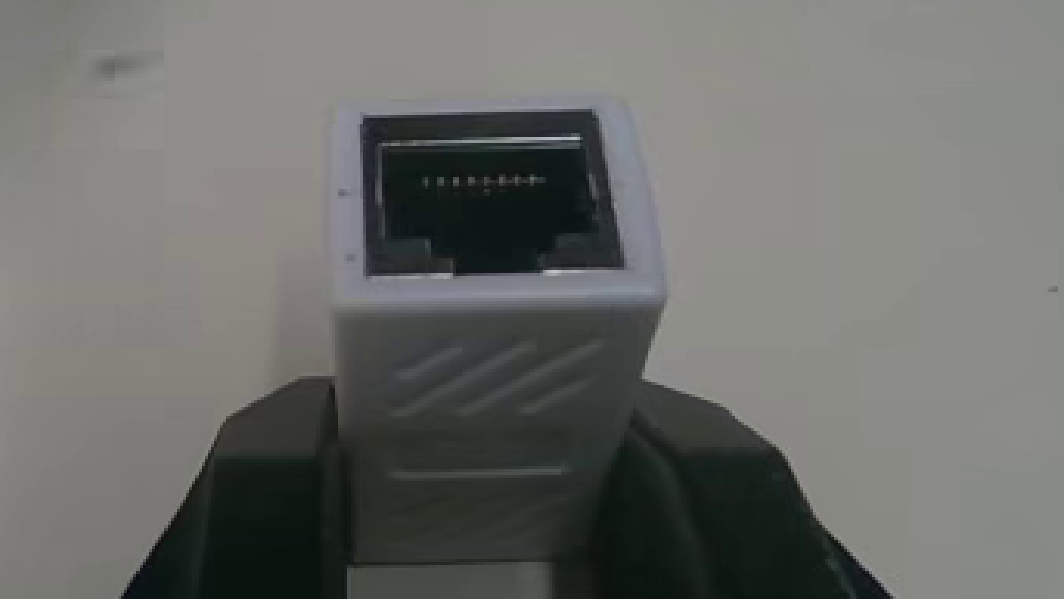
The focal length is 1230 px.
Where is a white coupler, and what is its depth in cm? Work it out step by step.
Location: (488, 315)
Edge pixels: (337, 335), (656, 327)
Apparent size = √((656 − 337)² + (335 − 327)²) = 319 px
Physical size ≈ 2.0 cm
Depth = focal length × physical size / apparent size = 1230 × 2.0 / 319 = 7.7 cm
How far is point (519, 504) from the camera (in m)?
0.090
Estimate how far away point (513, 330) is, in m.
0.075
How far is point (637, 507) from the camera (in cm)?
8.1
